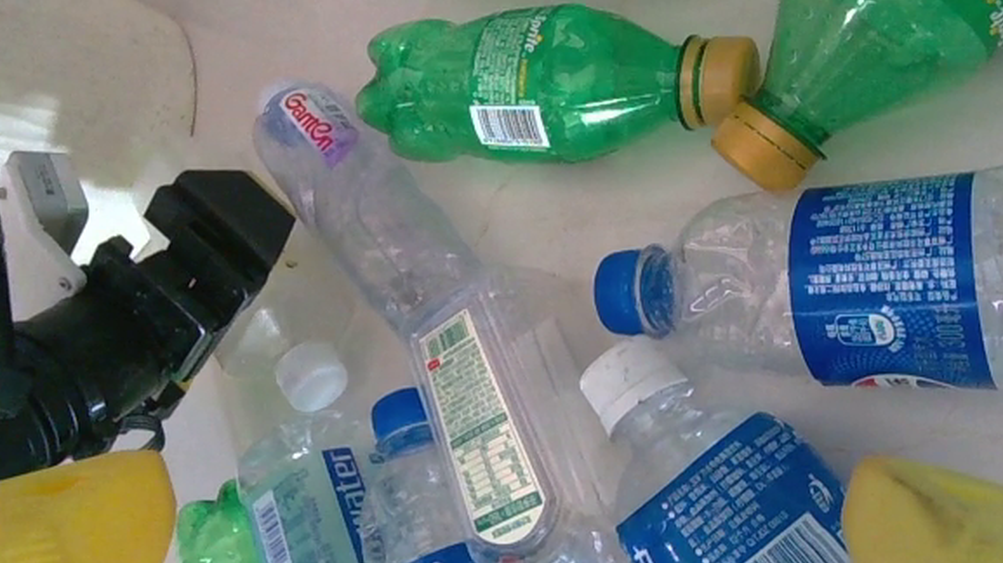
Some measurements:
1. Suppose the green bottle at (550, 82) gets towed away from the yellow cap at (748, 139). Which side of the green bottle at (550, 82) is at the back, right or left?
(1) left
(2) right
(2)
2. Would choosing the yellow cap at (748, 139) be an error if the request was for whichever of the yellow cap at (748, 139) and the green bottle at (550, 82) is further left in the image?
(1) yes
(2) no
(1)
